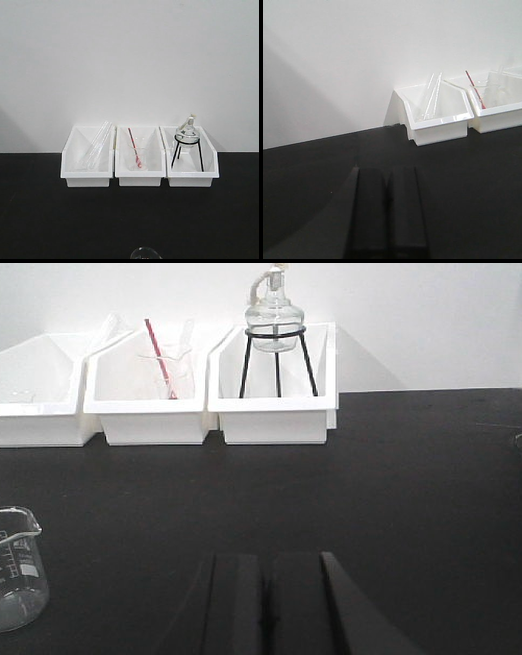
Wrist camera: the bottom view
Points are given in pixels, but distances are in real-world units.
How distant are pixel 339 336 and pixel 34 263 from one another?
48.4 cm

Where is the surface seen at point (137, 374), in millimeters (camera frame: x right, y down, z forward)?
(-182, -125, 761)

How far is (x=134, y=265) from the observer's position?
784mm

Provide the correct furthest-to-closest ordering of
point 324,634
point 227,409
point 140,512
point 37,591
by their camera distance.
1. point 227,409
2. point 140,512
3. point 37,591
4. point 324,634

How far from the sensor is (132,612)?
1.289ft

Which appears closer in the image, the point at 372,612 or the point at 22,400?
the point at 372,612

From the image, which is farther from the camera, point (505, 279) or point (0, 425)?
point (505, 279)

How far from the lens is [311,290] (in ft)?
2.550

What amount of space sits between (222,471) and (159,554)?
0.162 metres

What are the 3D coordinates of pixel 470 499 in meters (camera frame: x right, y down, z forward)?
(0.207, 0.040, 0.511)

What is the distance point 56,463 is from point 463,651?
1.635ft

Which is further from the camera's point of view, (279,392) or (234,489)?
(279,392)

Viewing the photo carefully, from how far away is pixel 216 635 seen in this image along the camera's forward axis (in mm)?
85

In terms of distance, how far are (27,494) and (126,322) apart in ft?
1.201

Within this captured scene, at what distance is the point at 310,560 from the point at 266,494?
1.420 ft

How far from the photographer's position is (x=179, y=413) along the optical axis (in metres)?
0.637

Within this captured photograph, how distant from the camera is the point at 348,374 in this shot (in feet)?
2.748

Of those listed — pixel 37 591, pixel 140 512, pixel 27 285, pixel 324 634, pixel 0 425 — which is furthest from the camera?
pixel 27 285

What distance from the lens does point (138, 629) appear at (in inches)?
14.81

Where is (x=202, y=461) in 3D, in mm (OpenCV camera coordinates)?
(-70, 3, 620)

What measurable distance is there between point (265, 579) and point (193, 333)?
0.745 metres

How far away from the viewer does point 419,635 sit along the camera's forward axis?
353 millimetres

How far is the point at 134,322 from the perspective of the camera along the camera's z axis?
82.4 cm
